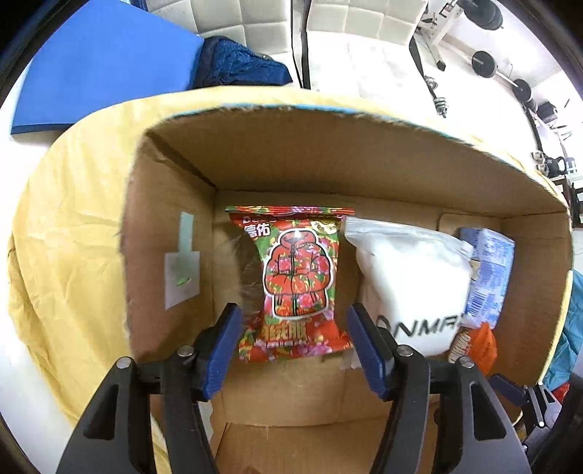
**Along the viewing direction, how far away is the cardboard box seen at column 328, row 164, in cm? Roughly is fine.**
11 centimeters, roughly.

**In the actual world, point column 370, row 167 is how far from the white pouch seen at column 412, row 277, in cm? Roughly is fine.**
Best guess: 7 centimeters.

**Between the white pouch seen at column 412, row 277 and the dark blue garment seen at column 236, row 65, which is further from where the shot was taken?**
I think the dark blue garment.

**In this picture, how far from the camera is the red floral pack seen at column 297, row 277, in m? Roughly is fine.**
It's about 0.13 meters away.

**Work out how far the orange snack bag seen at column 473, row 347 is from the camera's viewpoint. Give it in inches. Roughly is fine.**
I'd estimate 5 inches.

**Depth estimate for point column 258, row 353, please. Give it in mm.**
Somewhere near 133 millimeters.

